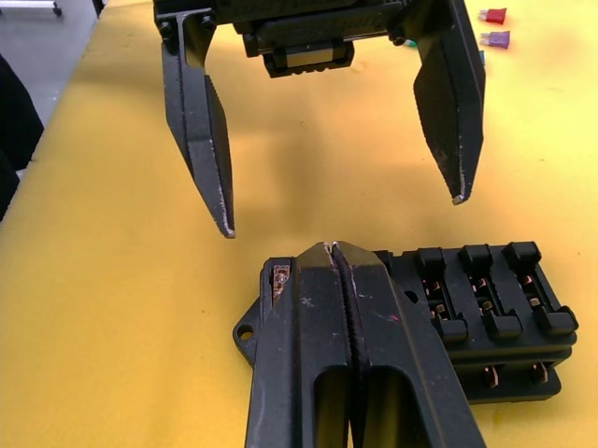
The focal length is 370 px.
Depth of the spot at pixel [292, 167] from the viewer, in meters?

0.179 meters.

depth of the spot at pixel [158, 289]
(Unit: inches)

5.5 inches.

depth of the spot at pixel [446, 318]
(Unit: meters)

0.116 meters.

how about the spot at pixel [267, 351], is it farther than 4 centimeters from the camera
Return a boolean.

True

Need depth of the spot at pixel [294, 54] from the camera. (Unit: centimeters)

13.9 centimeters.

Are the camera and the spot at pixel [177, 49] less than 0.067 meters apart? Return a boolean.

False

